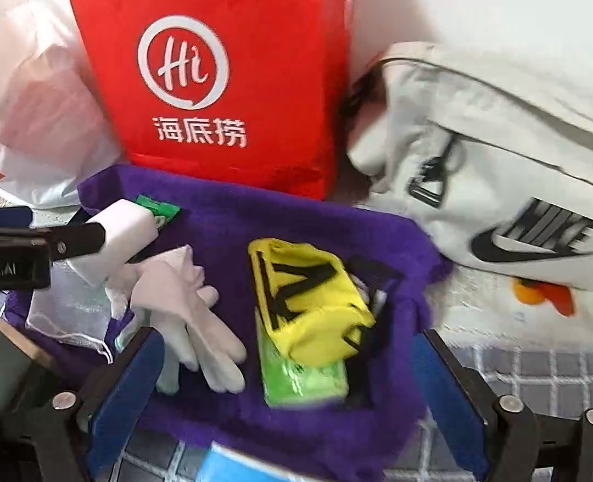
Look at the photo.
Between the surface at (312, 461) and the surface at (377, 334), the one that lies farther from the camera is the surface at (377, 334).
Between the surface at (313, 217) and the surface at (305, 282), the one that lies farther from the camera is the surface at (313, 217).
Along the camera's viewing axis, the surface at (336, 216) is 290 millimetres out.
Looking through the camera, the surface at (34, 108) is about 250 millimetres away.
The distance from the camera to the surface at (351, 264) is 262 millimetres.
